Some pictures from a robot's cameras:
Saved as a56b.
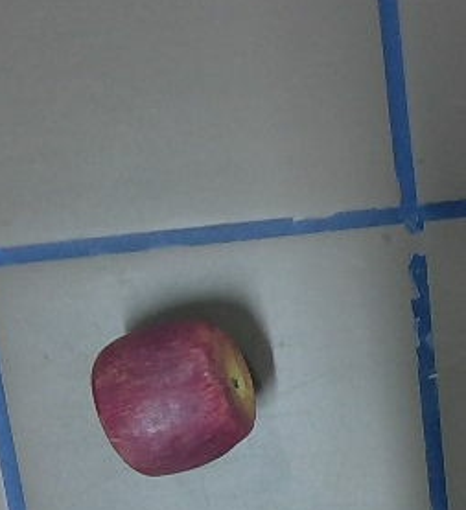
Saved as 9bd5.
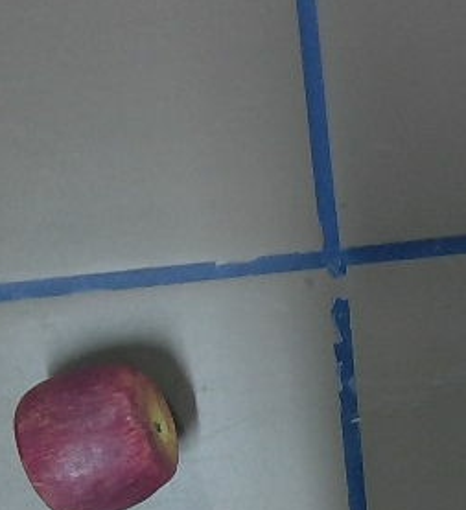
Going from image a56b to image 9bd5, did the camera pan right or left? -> right
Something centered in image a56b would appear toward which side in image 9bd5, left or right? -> left
